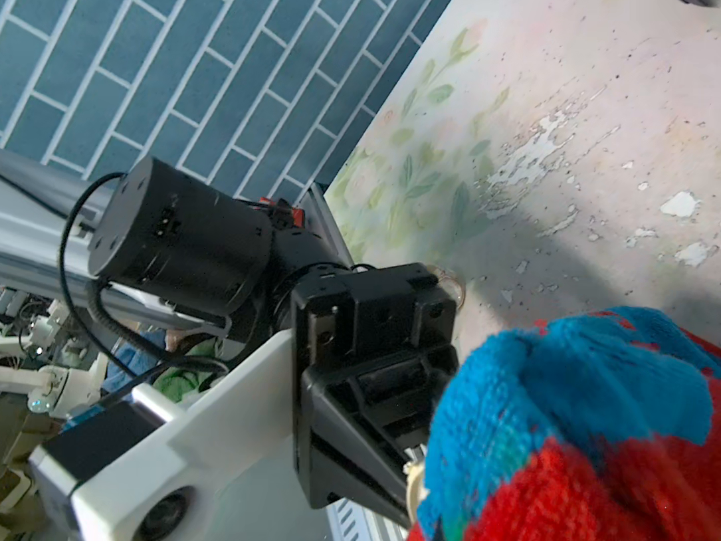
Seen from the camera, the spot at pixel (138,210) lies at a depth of 220 mm.
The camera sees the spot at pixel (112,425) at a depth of 183 mm.
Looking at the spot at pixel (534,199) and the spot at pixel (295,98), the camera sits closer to the spot at pixel (534,199).
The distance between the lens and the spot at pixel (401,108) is 618 mm.
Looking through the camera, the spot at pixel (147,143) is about 685 mm away.
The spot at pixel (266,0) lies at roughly 625 mm from the camera.
